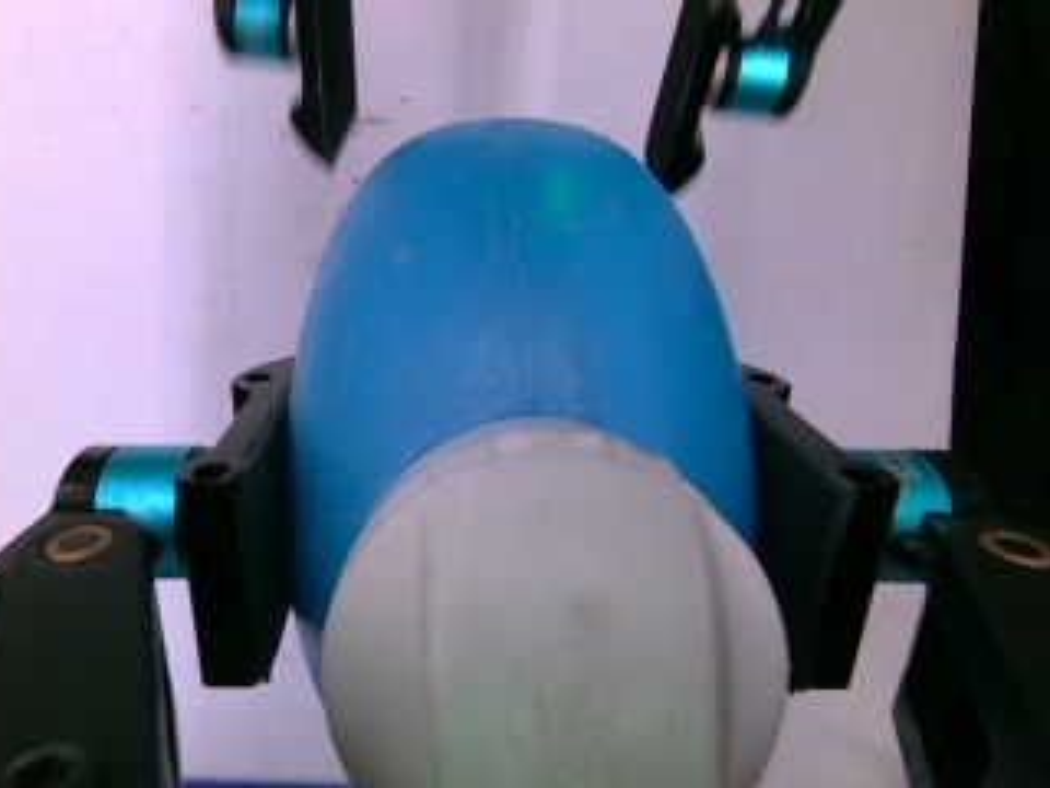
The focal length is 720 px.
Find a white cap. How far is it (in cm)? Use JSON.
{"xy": [559, 648], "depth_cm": 5.4}
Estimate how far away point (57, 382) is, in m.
0.314
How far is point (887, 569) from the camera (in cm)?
8.1
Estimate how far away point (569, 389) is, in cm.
7.7
